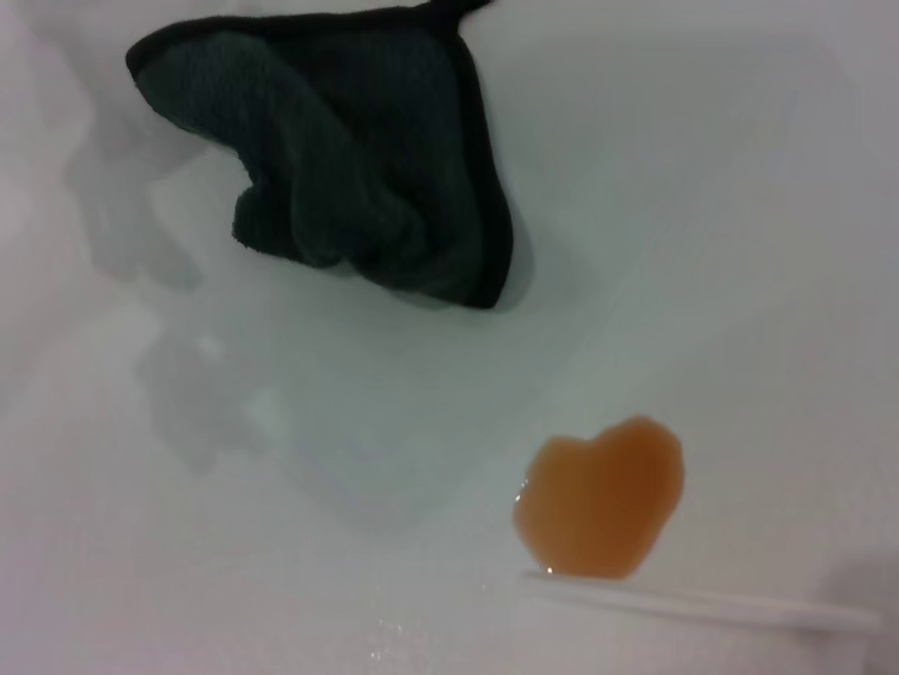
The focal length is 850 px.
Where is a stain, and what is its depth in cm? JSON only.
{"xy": [604, 491], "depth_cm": 22.7}
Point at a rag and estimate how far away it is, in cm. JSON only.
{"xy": [364, 153], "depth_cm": 25.6}
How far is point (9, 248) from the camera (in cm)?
29.2
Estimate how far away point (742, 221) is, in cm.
24.7
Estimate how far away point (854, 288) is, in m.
0.235
